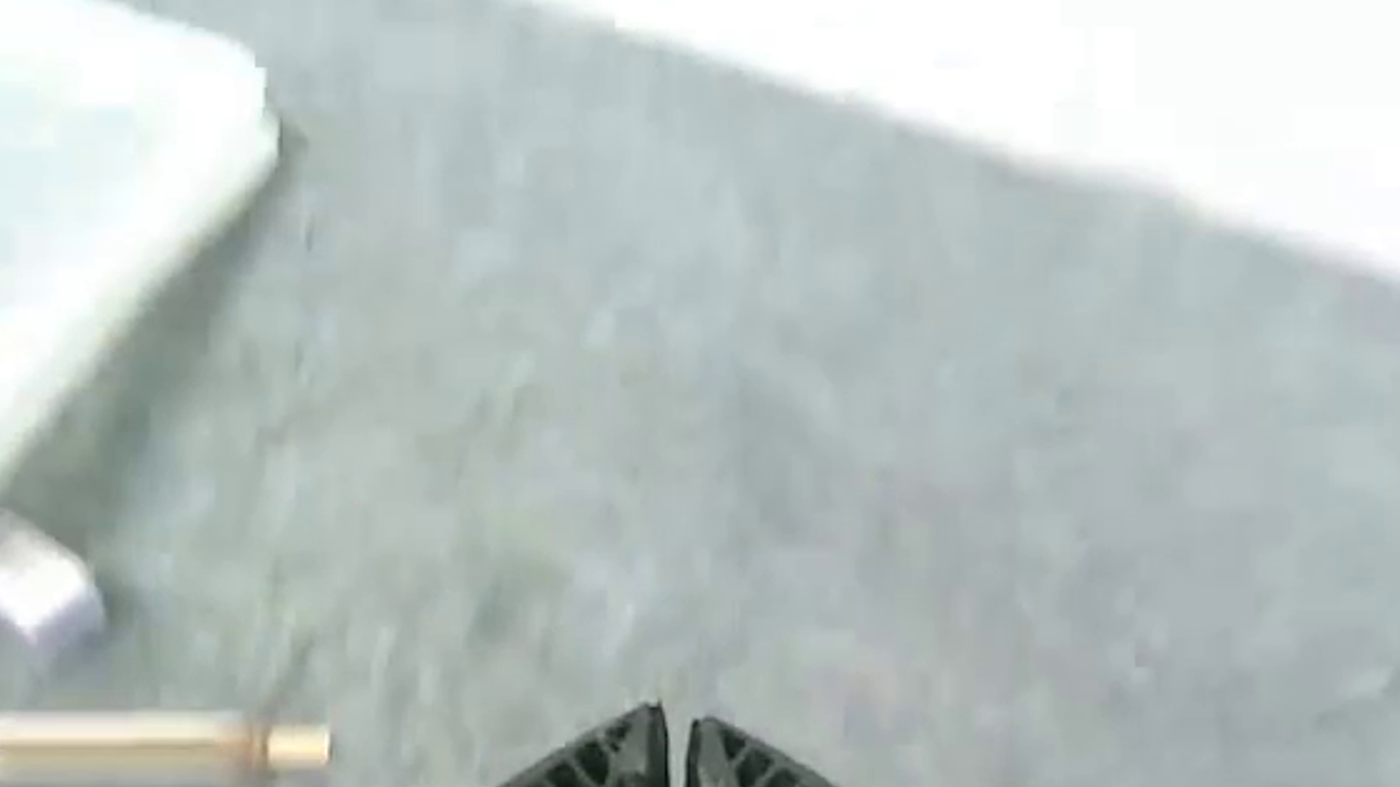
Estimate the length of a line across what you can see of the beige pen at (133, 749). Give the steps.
True size ≈ 1.5 cm
Opposite edges: (133, 710), (133, 785)
Apparent size = 785 - 710 = 75 px
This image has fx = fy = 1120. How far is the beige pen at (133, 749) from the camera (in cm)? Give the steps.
Depth = focal length * true size / apparent size = 1120 * 1.5 / 75 = 22.4 cm
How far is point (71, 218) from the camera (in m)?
0.299
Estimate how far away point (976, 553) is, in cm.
29.3
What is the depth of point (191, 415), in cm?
26.7
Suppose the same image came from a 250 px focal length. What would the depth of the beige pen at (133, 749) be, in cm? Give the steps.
Depth = focal length * true size / apparent size = 250 * 1.5 / 75 = 5.0 cm
